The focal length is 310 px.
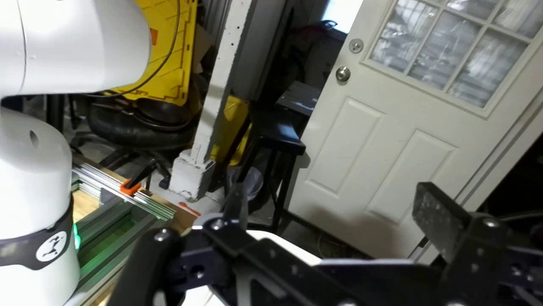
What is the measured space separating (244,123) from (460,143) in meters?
1.24

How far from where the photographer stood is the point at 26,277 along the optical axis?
326mm

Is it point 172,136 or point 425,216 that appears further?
point 172,136

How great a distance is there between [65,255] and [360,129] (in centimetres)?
129.9

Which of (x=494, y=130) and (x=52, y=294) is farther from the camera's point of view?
(x=494, y=130)

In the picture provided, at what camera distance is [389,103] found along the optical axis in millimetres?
1384

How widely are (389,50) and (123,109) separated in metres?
1.27

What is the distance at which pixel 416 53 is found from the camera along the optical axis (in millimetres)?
1319

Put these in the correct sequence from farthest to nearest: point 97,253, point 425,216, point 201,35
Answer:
point 201,35 > point 97,253 > point 425,216

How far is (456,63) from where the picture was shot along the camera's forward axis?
1295 millimetres

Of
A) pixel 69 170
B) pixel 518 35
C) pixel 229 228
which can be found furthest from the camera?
pixel 518 35

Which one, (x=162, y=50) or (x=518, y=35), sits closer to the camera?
(x=518, y=35)

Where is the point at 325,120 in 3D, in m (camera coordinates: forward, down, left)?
(1.511, -0.165, -0.249)

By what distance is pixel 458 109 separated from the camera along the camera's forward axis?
1.31 metres

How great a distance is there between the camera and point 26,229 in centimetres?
30.9

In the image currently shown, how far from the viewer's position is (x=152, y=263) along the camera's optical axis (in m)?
0.09

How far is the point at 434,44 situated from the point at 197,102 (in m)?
1.25

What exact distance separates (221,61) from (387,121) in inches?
33.72

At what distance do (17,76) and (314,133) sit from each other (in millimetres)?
1362

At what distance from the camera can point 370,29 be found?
4.374ft

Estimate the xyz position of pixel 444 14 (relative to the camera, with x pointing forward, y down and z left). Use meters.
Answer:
(1.255, -0.566, -0.688)

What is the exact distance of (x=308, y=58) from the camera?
3103mm

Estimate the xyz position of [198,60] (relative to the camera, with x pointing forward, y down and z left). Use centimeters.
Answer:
(189.1, -57.5, 45.9)
